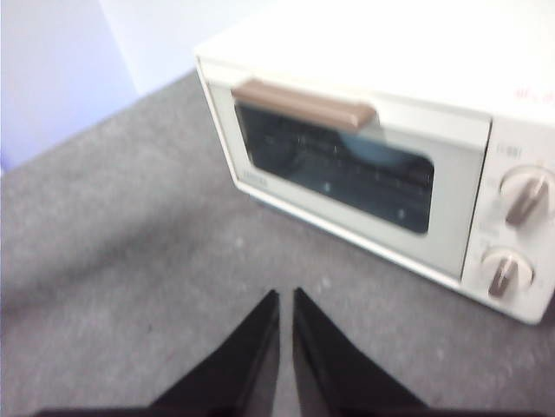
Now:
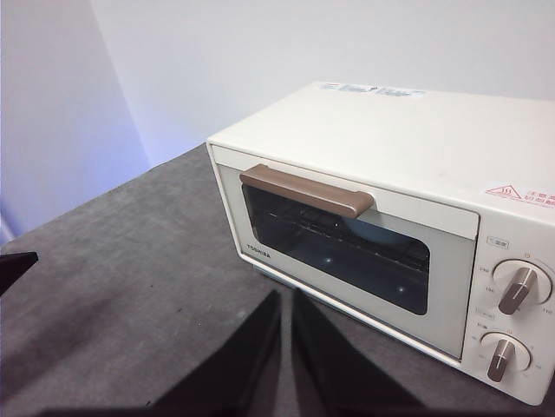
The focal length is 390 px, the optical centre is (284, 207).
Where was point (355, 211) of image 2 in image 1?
[356, 125]
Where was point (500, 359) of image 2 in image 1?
[502, 278]
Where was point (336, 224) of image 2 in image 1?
[336, 148]
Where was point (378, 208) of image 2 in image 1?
[380, 123]
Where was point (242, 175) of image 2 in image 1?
[234, 91]
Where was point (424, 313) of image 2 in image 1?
[425, 230]
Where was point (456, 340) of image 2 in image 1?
[457, 258]
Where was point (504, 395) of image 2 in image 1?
[503, 315]
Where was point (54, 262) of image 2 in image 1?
[47, 197]
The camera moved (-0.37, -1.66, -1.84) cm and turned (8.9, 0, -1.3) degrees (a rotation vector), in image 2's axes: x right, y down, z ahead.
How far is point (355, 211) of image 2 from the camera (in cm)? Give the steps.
In image 1: (356, 125)
Lens distortion: small
With the camera's turn undone = (356, 125) rotated by (-8.9, 0, 1.3) degrees = (356, 188)
Shift in y = 188 - 211 = -23 px
Pixels from centre = 188 - 207 = -19 px
Depth = (focal length * move down - pixels from centre * move ahead) / shift = (390 * (-1.66) - (-19) * (-1.84)) / (-23) = (-647.4 - 34.96) / (-23) = -682.36 / (-23) = 29.7 cm
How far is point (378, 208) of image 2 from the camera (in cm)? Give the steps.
In image 1: (380, 123)
Lens distortion: small
With the camera's turn undone = (380, 123) rotated by (-8.9, 0, 1.3) degrees = (379, 187)
Shift in y = 187 - 208 = -21 px
Pixels from centre = 187 - 207 = -20 px
Depth = (focal length * move down - pixels from centre * move ahead) / shift = (390 * (-1.66) - (-20) * (-1.84)) / (-21) = (-647.4 - 36.8) / (-21) = -684.2 / (-21) = 32.6 cm
